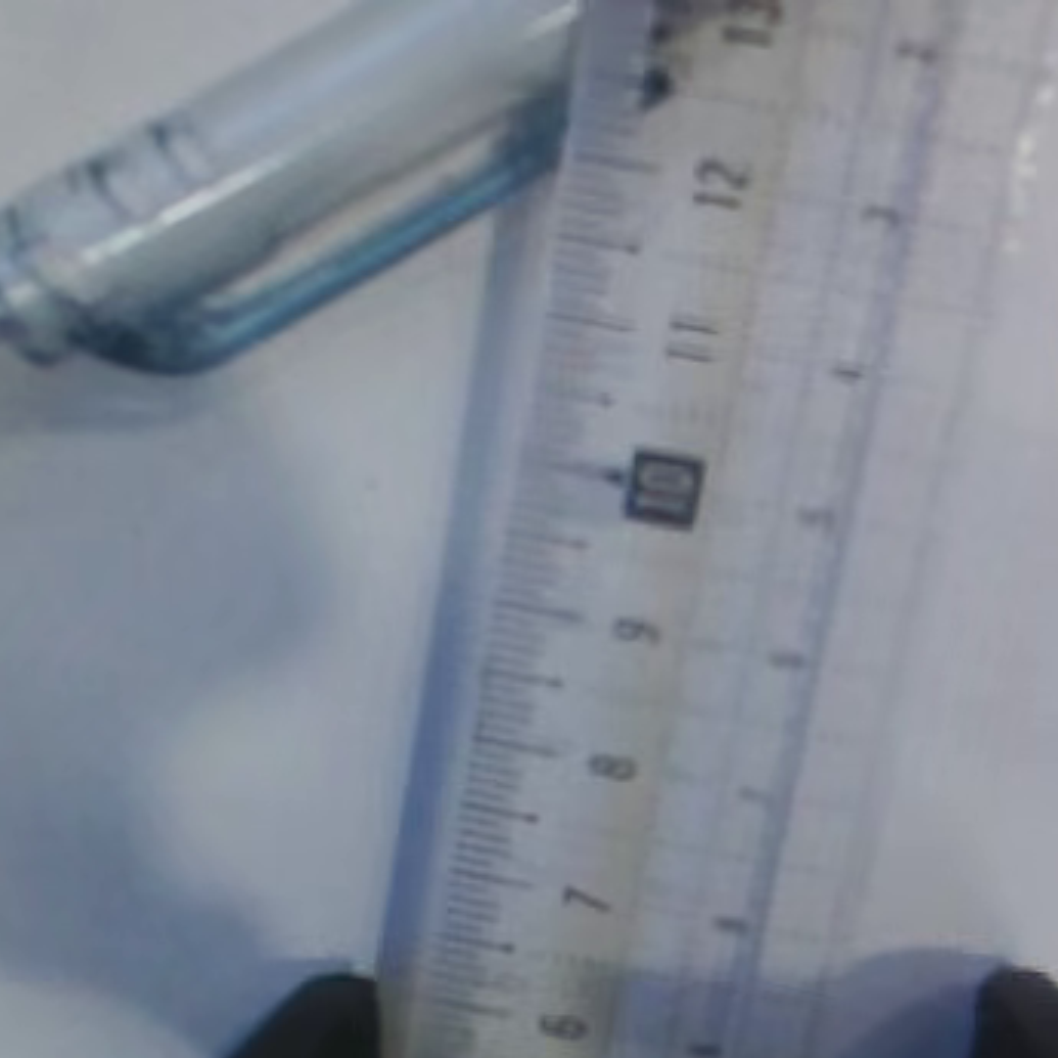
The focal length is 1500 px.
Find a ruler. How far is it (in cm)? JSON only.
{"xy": [728, 381], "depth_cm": 10.2}
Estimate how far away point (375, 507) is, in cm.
11.4
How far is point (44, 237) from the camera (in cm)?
10.2
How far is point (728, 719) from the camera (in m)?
0.106
